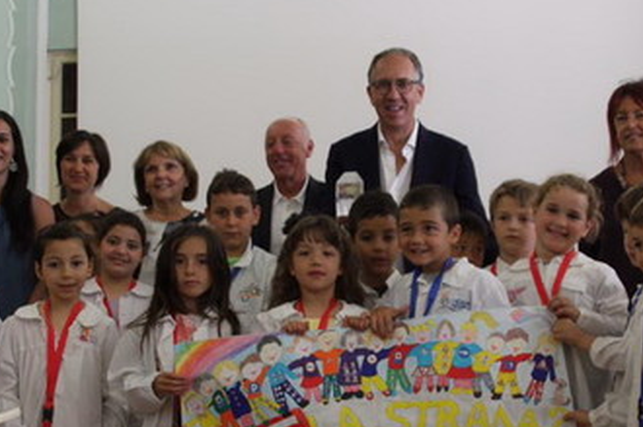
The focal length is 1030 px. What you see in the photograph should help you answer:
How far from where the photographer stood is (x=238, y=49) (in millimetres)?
6728

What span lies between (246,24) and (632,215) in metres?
4.62

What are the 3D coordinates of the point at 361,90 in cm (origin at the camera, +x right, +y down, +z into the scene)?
(26, -78, 661)

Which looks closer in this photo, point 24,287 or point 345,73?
point 24,287

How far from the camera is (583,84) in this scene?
6329mm

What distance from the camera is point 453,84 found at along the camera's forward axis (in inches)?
255

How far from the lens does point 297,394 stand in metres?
2.72

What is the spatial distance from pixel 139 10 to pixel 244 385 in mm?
4612

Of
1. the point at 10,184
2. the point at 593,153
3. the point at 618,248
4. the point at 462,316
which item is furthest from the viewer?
the point at 593,153

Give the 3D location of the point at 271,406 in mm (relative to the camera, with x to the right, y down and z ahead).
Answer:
(-129, 506, 2719)

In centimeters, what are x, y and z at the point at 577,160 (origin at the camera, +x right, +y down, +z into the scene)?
(159, -33, 633)

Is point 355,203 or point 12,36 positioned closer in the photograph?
point 355,203

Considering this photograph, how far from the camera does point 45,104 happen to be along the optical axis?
7.06 meters

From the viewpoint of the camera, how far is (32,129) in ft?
22.6

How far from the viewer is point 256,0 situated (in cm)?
672

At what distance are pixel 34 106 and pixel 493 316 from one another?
16.2ft

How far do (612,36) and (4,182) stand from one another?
3.95 metres

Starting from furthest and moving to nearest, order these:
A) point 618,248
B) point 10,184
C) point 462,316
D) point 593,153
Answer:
1. point 593,153
2. point 10,184
3. point 618,248
4. point 462,316

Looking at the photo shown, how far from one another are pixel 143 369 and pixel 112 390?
132 millimetres

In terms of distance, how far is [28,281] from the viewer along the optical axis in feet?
12.4

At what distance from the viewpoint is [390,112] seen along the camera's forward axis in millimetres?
3484

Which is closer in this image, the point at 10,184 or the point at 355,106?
the point at 10,184

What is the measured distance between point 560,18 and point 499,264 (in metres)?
3.76
